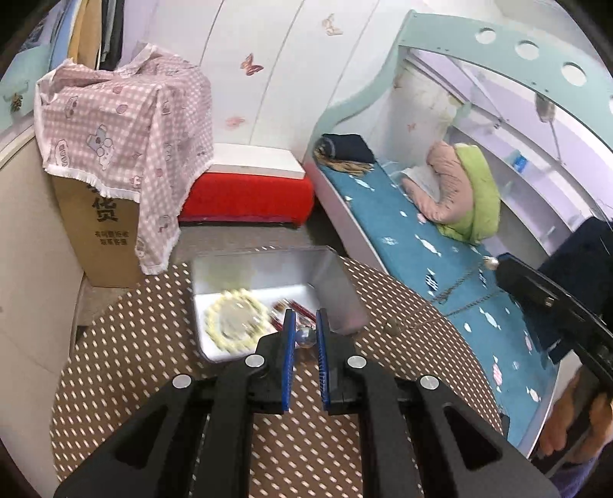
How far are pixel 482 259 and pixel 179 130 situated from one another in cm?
178.5

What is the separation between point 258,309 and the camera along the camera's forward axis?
0.241 meters

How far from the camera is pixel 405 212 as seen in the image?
4.181 feet

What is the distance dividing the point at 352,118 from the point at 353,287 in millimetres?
1506

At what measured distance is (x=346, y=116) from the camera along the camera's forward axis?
1.331 metres

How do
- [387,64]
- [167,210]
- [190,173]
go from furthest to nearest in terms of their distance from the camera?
[387,64]
[190,173]
[167,210]

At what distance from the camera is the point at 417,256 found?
99.7cm

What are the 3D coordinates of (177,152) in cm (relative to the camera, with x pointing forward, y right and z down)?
(63.1, -42.4, -33.9)

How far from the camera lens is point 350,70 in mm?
1099

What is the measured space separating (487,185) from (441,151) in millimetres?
382

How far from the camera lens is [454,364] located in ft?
0.903

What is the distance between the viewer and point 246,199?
120.9cm

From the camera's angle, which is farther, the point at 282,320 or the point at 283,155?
the point at 283,155

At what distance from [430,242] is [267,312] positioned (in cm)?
113.9

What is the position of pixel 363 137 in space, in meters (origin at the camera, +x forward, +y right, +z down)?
(1.509, 0.396, -0.852)

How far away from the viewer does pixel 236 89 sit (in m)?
1.029

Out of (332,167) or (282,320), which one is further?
(332,167)

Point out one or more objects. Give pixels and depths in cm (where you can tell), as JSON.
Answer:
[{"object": "dotted table", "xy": [127, 356], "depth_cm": 16.0}, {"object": "box", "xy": [267, 276], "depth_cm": 25.1}, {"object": "pale bead bracelet", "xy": [235, 320]}]
